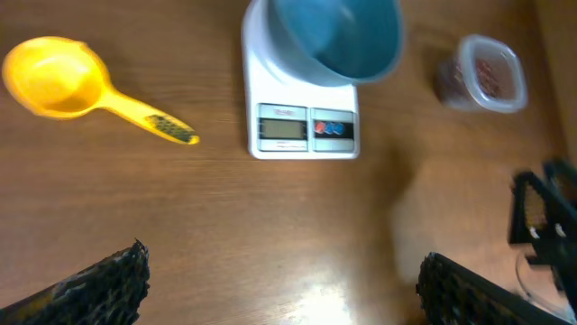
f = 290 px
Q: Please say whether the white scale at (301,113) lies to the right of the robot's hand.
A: yep
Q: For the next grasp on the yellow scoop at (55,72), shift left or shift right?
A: left
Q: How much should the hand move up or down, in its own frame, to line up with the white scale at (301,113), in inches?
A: 1.2 in down
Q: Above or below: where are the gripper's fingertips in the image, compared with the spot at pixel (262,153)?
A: below
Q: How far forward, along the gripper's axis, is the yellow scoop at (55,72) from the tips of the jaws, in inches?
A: 7.5 in
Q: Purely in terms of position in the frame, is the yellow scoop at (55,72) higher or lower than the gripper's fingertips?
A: higher
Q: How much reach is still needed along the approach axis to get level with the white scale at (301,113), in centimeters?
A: 27.6 cm
